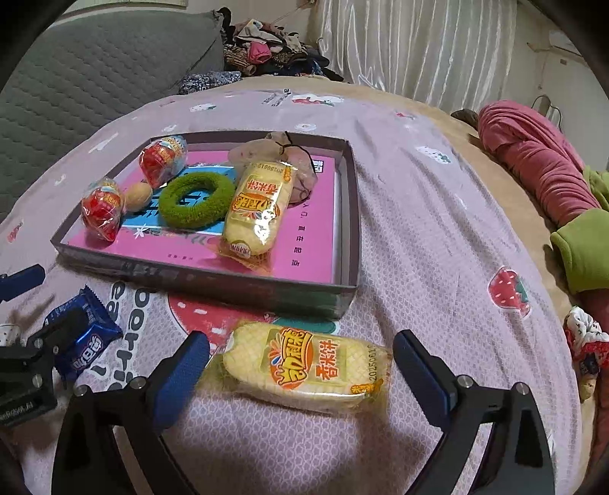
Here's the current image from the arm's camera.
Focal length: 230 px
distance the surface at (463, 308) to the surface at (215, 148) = 348 mm
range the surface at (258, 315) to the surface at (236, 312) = 14 mm
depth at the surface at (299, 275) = 165 mm
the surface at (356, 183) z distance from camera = 198 mm
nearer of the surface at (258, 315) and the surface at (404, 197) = the surface at (258, 315)
